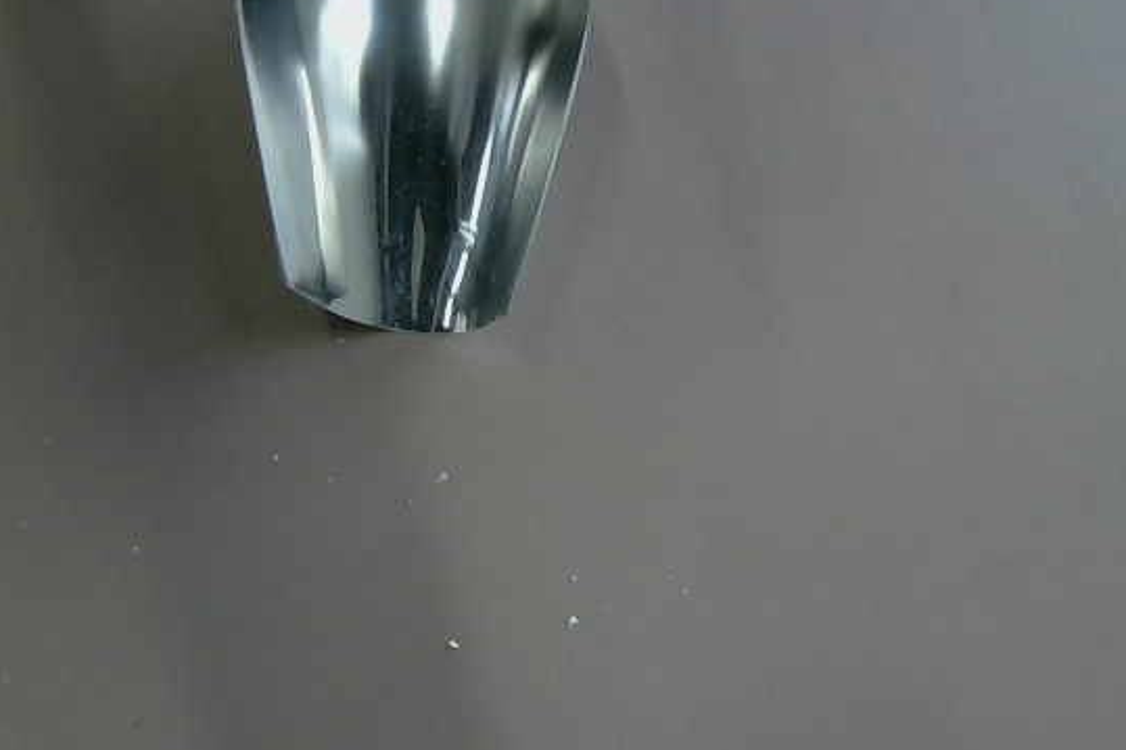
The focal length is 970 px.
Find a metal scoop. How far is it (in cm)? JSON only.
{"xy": [410, 88], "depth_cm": 27.9}
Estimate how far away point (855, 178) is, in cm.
30.7
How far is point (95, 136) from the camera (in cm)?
30.1
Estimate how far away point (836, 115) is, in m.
0.306
